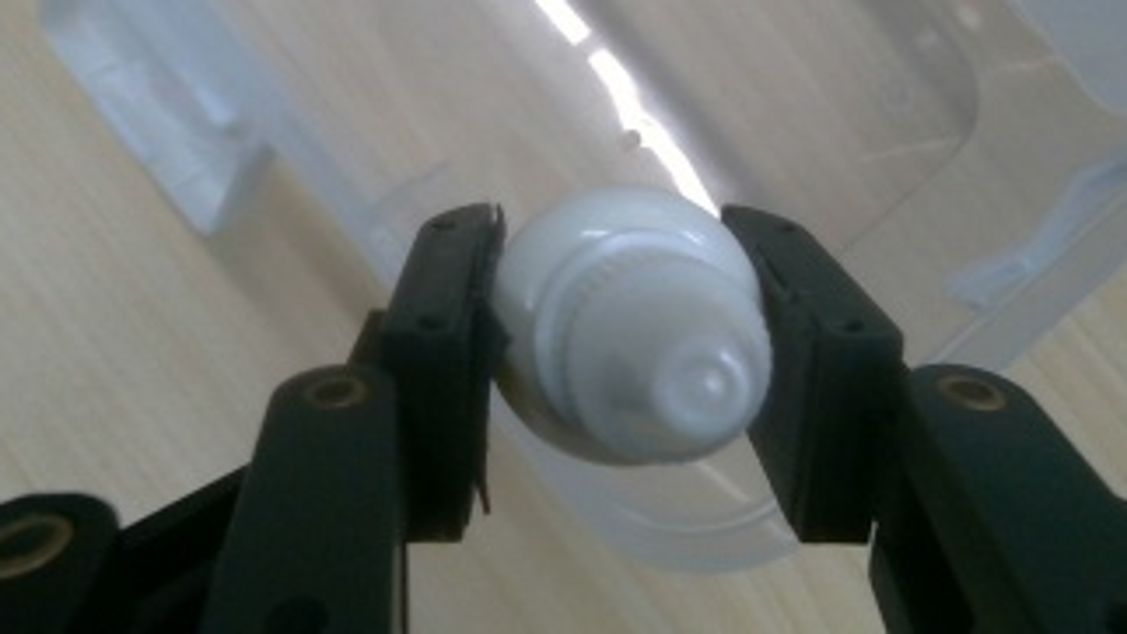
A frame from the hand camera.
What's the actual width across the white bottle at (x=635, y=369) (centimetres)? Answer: Around 2.6 cm, I'd say.
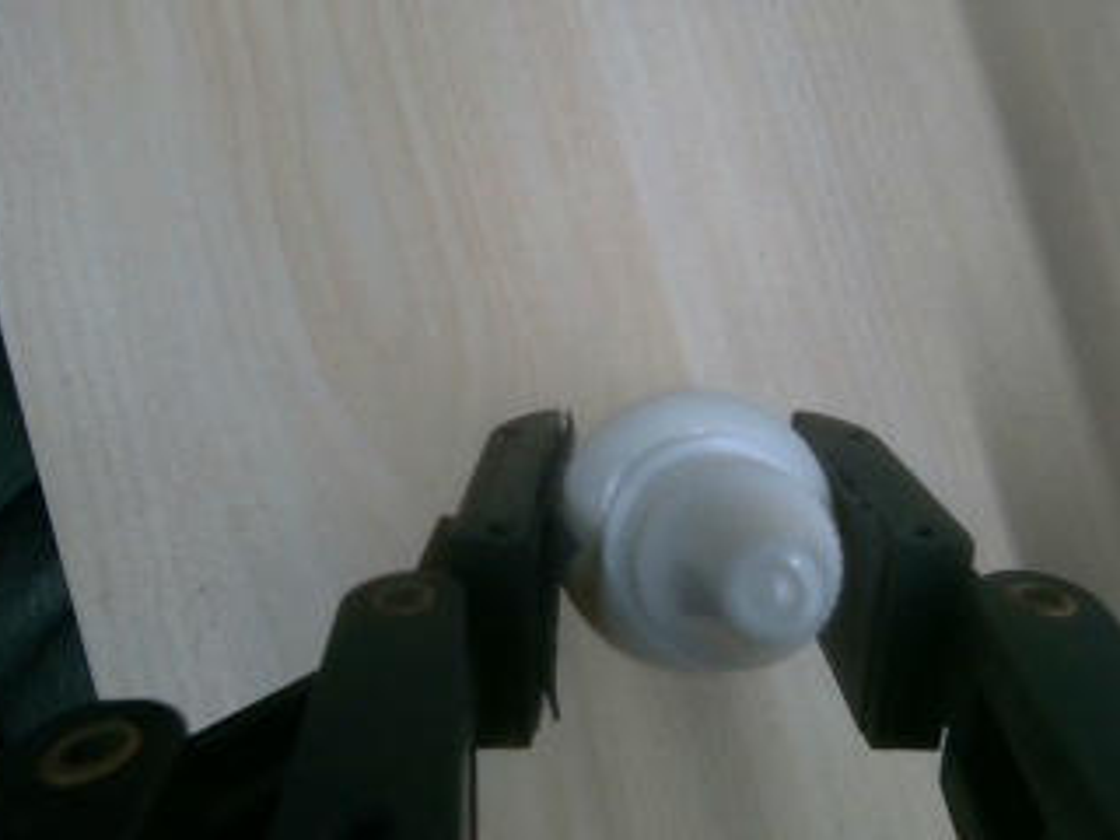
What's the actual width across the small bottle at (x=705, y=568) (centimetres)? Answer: Around 2.7 cm, I'd say.
